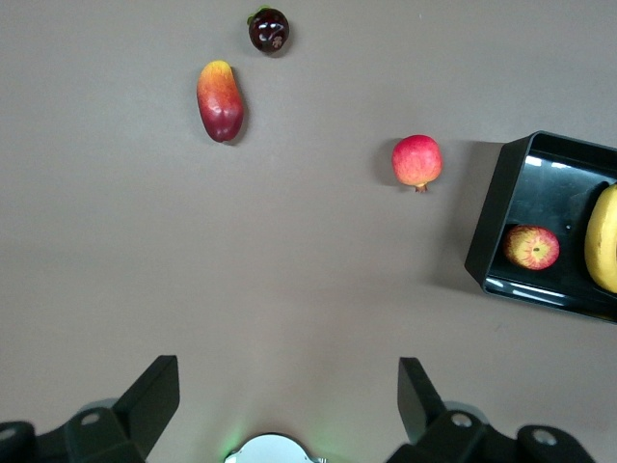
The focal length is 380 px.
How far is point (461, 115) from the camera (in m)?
0.606
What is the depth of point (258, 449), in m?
0.715
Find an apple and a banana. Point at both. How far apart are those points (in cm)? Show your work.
Apple: at (530, 245), depth ≈ 57.3 cm
Banana: at (601, 236), depth ≈ 59.6 cm
Offset across the image ≈ 12.8 cm
Depth offset = 59.6 − 57.3 = 2.3 cm
Straight-line distance = √(offset across the image² + depth offset²) = √(12.8² + 2.3²) = 13.0 cm
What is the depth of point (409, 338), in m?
0.678
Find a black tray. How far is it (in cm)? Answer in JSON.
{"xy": [549, 180], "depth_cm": 61.9}
